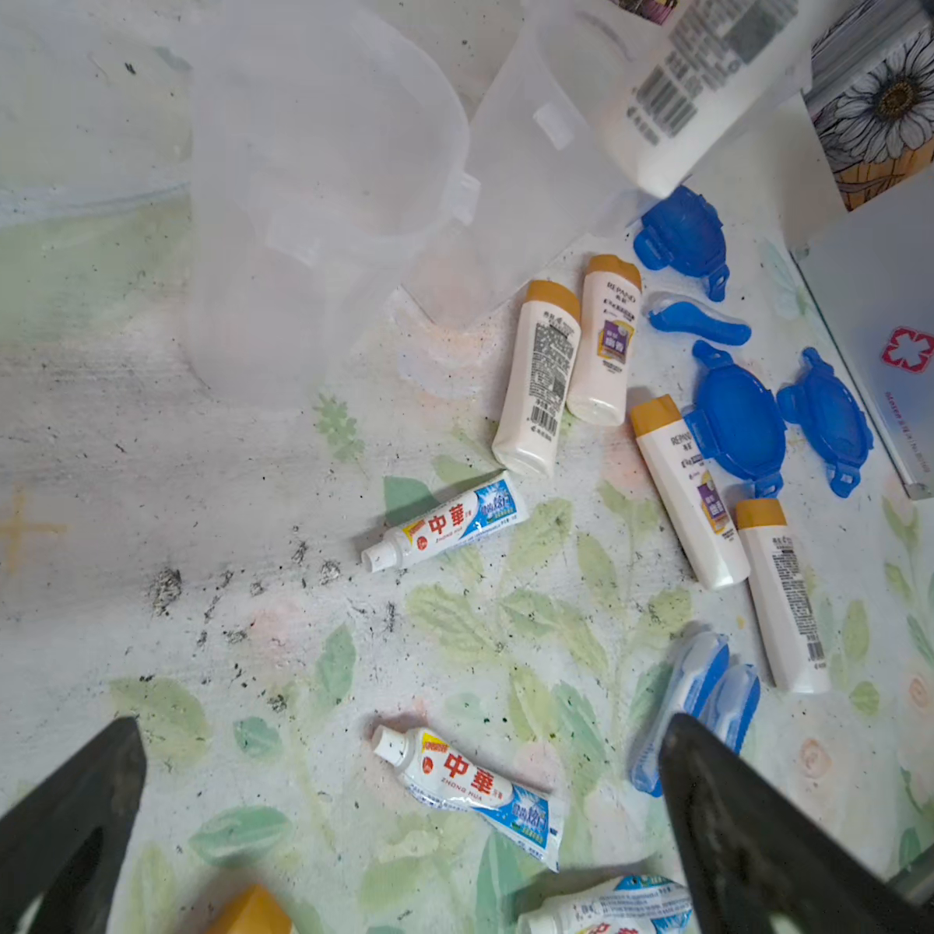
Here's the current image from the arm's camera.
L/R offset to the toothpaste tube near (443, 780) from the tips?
1.5 cm to the right
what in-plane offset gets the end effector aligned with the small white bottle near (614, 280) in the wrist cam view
14.2 cm to the right, 2.4 cm up
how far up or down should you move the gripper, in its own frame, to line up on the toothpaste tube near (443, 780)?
13.6 cm down
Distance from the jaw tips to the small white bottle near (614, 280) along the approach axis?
Around 31.0 cm
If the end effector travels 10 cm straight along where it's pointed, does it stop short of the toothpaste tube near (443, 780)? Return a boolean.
False
